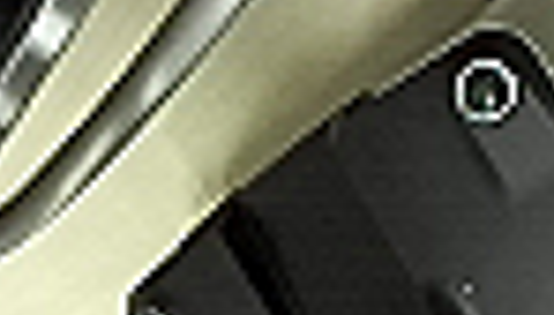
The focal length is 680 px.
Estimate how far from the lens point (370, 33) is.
About 36 inches
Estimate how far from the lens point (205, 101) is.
About 43 inches
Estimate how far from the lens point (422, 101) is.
About 24 inches
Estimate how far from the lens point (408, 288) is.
About 27 inches
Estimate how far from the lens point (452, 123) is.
About 23 inches
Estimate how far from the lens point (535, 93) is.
About 22 inches
